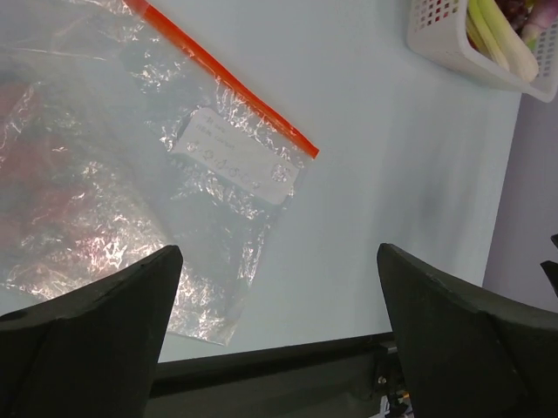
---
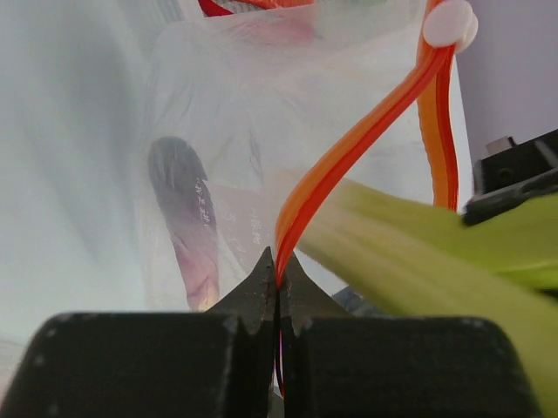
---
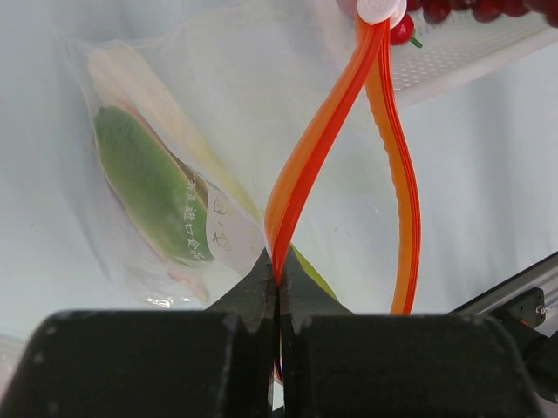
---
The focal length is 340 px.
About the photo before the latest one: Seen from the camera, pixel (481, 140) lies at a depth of 0.665 metres.
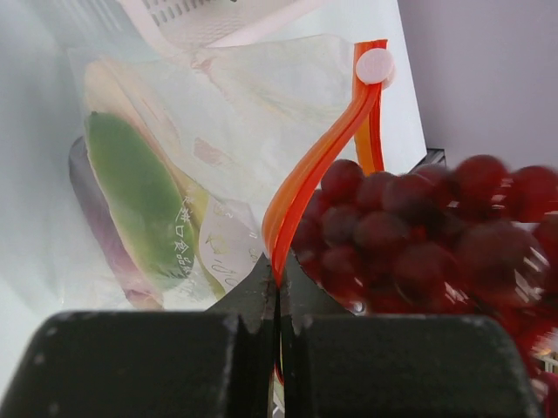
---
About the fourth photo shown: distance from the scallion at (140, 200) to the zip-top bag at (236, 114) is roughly 0.162 metres
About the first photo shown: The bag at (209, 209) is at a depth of 0.352 metres.
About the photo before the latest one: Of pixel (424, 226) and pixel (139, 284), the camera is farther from pixel (424, 226).
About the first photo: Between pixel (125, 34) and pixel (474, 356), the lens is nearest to pixel (474, 356).
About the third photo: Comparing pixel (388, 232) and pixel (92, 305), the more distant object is pixel (388, 232).
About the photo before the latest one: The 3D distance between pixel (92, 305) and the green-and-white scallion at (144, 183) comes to 0.134 metres.
